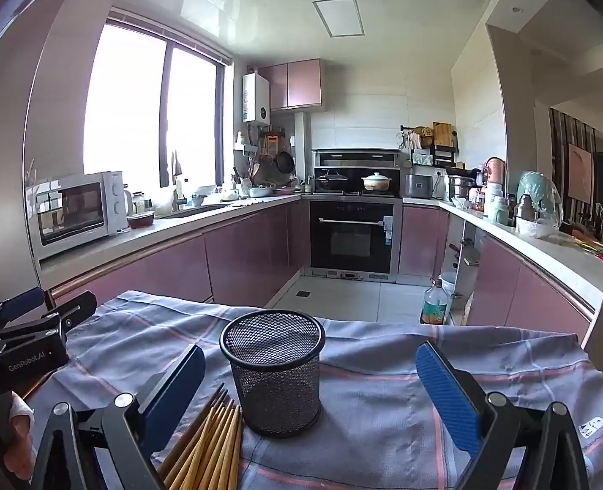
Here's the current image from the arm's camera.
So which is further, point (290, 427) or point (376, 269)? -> Point (376, 269)
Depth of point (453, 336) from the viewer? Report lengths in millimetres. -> 303 millimetres
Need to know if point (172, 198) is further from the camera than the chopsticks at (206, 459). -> Yes
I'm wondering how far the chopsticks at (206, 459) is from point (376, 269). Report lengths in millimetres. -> 2301 millimetres
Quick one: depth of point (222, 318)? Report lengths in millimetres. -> 400 millimetres
